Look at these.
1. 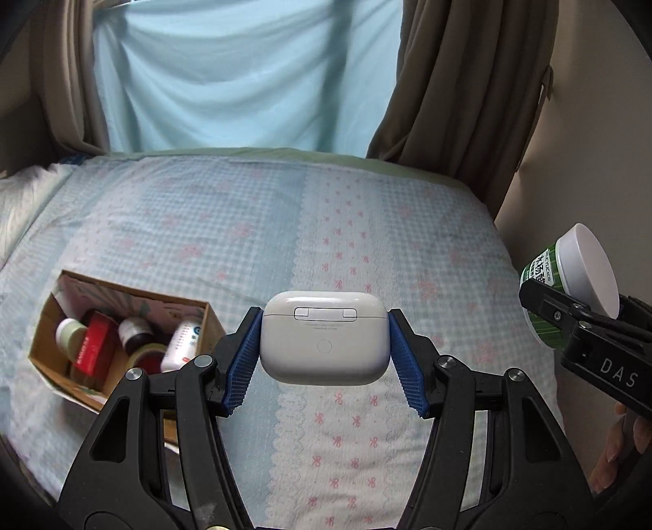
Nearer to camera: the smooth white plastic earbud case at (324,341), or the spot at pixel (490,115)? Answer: the smooth white plastic earbud case at (324,341)
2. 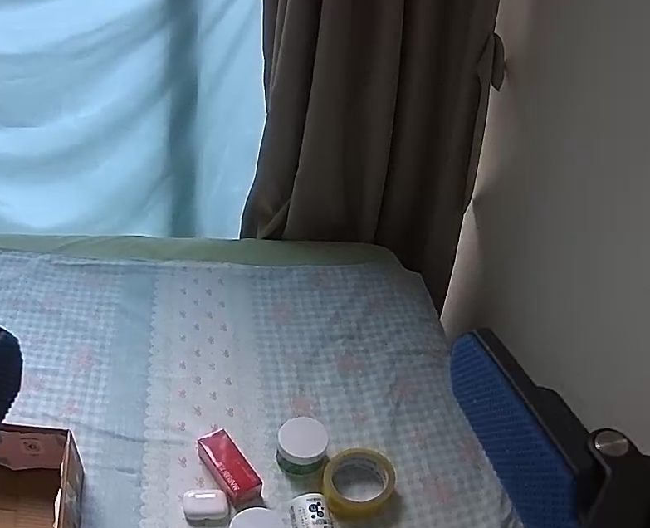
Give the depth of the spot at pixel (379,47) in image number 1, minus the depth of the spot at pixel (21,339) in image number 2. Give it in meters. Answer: -0.151 m
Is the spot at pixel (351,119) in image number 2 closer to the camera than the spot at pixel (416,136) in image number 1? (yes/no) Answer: no
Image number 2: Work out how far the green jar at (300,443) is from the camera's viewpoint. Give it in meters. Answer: around 0.662 m
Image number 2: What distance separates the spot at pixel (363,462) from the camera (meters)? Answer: around 0.682 m
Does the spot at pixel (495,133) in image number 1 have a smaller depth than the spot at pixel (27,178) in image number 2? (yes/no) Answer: yes
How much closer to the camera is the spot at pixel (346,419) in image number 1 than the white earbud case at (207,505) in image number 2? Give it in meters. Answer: 0.333 m
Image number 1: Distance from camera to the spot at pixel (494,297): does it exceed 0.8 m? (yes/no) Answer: no
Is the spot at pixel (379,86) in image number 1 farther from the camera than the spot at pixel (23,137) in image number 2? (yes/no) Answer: no
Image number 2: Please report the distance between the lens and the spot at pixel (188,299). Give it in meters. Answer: around 0.921 m
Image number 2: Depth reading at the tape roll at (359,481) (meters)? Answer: around 0.675 m
